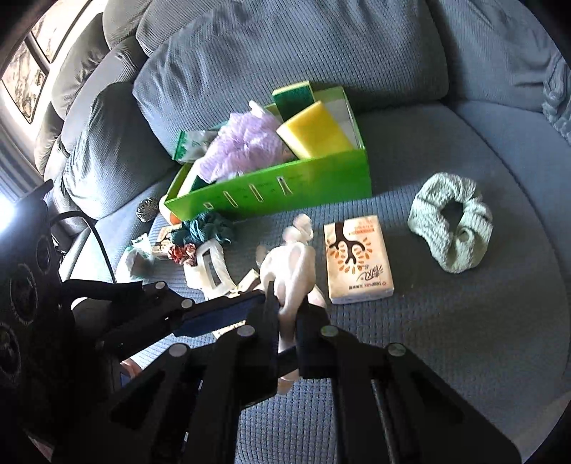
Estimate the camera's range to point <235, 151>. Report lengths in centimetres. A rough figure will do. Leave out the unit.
25
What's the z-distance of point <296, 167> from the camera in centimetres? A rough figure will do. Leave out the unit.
21
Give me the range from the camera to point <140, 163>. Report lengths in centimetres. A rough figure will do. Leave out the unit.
47
